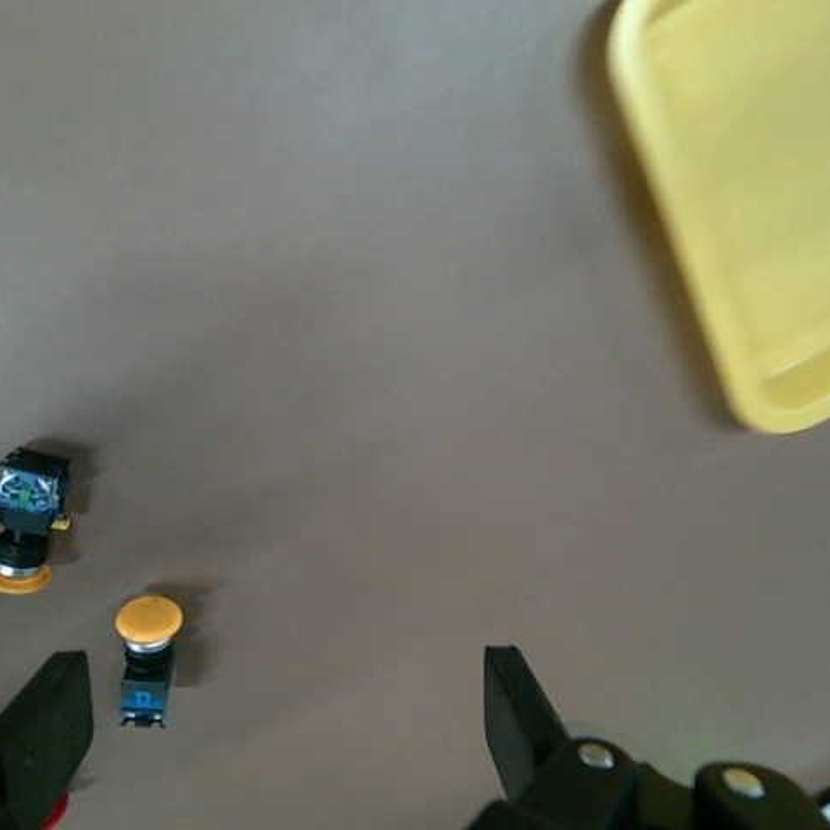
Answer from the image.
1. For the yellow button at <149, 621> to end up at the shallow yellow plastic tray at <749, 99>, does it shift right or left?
right
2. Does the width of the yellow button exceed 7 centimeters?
no
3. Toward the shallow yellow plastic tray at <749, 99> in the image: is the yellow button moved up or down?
up
